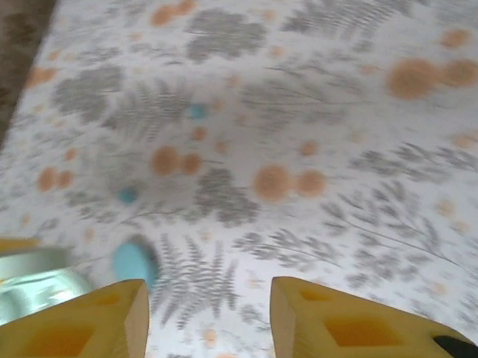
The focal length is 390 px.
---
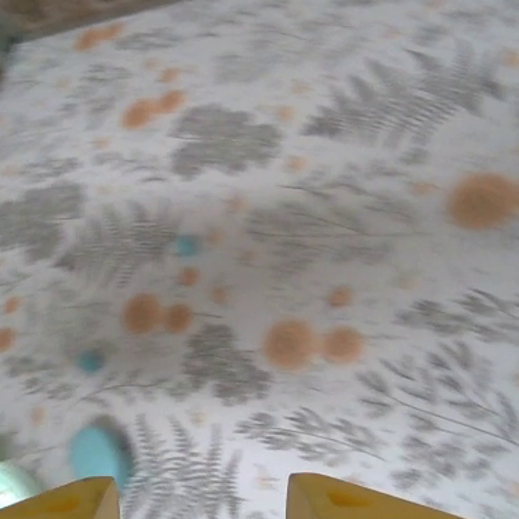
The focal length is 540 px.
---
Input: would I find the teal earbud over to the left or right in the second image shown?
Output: left
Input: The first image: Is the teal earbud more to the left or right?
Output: left
